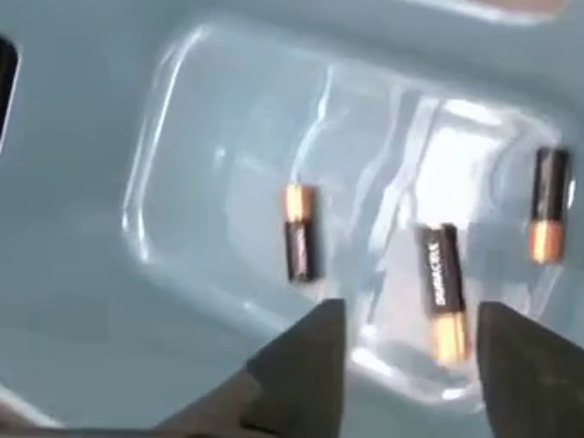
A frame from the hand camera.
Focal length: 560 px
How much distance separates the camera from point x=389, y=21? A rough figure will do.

0.20 m.

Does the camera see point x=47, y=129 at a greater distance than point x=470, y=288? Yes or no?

Yes.

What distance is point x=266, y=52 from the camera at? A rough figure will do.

0.28 m.

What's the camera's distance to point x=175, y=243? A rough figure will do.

0.31 m.

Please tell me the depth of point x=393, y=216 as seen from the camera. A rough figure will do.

0.26 m.

